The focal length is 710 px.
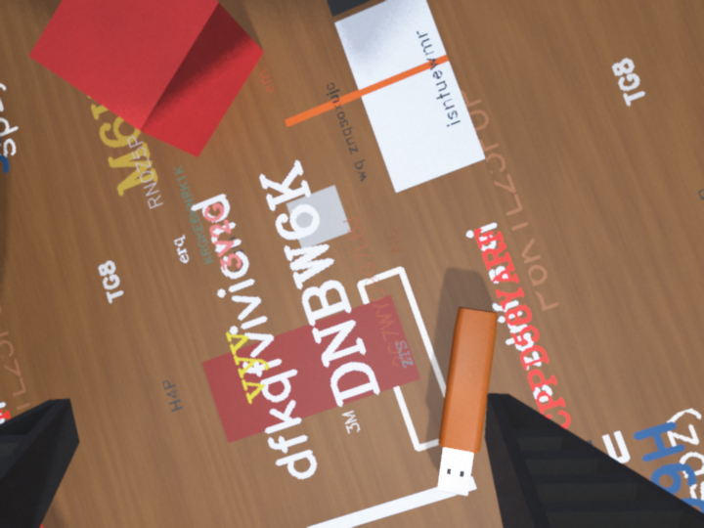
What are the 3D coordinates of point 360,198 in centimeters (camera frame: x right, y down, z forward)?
(0.2, -1.9, 20.6)

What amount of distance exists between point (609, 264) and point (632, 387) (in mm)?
34

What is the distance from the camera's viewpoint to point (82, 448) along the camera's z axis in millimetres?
219

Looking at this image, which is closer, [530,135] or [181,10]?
[181,10]

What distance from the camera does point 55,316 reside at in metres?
0.222

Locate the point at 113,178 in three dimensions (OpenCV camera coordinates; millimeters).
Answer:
(-74, -27, 220)

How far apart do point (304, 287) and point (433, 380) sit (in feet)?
0.151

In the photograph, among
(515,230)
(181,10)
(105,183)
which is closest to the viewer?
(181,10)

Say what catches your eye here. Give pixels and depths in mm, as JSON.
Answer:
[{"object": "plug", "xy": [465, 396], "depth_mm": 189}, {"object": "block", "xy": [153, 62], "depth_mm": 178}]

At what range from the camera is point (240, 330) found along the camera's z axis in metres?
0.211

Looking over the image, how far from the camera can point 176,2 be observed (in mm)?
178

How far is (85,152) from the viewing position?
0.729 ft

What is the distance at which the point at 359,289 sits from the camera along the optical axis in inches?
8.09

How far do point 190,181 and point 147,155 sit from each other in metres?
0.016

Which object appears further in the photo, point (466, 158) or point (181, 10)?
point (466, 158)

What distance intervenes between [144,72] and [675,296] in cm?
15.2

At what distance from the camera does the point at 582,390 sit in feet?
0.635

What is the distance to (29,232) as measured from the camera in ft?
0.738
